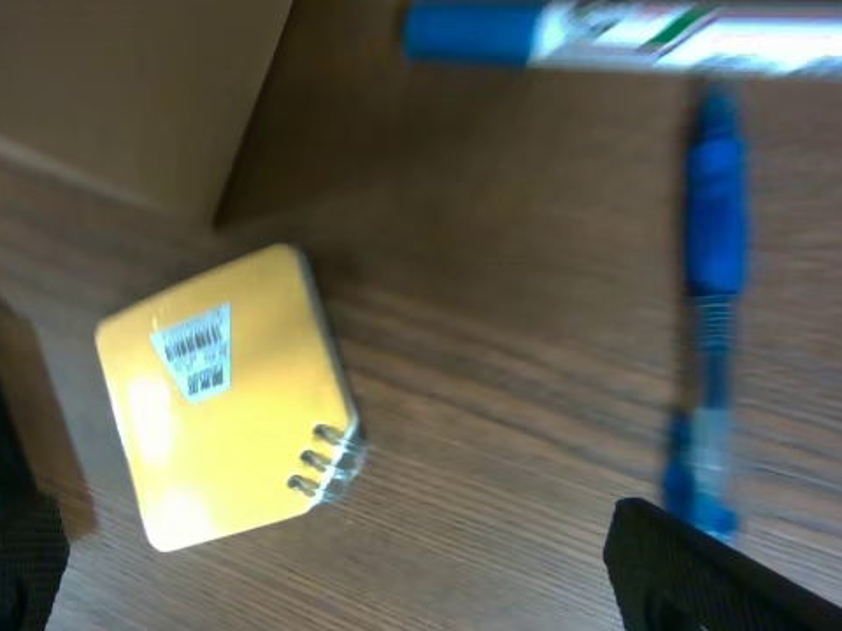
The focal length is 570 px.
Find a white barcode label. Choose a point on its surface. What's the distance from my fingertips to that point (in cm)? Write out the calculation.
Where the fingertips would meet: pixel (337, 523), depth: about 9.5 cm
White barcode label: pixel (190, 342), depth: about 18.2 cm
Forward = object depth - fingertip depth = 18.2 - 9.5 = 8.7 cm
Right of the fingertips: about -4.7 cm
Down from the fingertips: about -2.6 cm
Distance = sqrt(forward^2 + right^2 + down^2) = sqrt(8.7^2 + (-4.7)^2 + (-2.6)^2) = 10.2 cm
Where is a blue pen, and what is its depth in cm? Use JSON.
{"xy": [716, 221], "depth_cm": 14.7}
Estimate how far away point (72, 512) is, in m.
0.210
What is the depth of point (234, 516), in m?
0.175
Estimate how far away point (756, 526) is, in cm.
14.9
